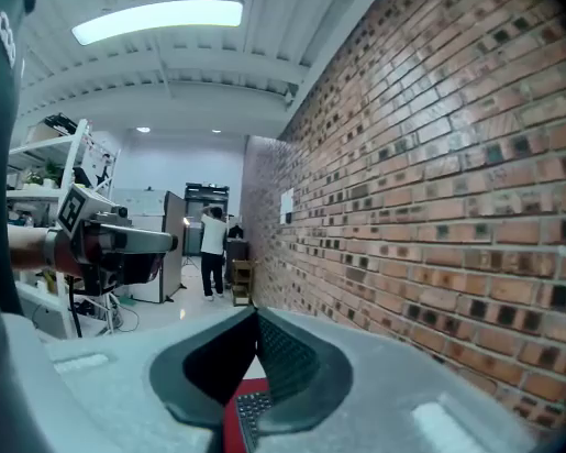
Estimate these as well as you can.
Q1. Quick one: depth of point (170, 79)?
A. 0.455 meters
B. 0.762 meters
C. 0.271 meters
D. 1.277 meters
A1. D.

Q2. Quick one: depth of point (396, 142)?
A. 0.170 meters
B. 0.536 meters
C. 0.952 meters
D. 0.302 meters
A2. B.

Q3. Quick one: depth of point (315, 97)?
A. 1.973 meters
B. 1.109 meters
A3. B.

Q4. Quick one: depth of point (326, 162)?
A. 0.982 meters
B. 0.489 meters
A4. A.

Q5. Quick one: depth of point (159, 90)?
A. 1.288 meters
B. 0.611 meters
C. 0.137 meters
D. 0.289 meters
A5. A.

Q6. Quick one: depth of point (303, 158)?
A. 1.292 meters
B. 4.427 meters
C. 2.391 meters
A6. A.

